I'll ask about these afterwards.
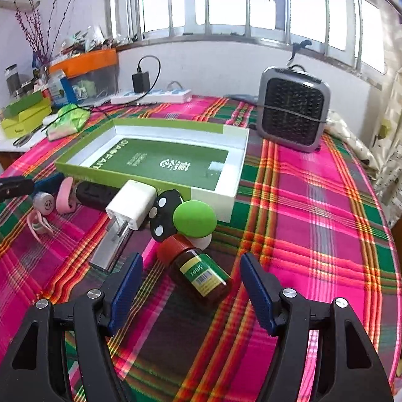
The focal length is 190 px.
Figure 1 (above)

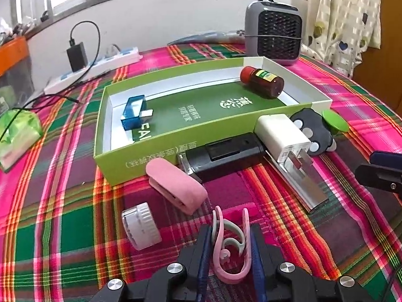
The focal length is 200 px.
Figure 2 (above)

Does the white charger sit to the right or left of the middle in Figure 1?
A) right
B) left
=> B
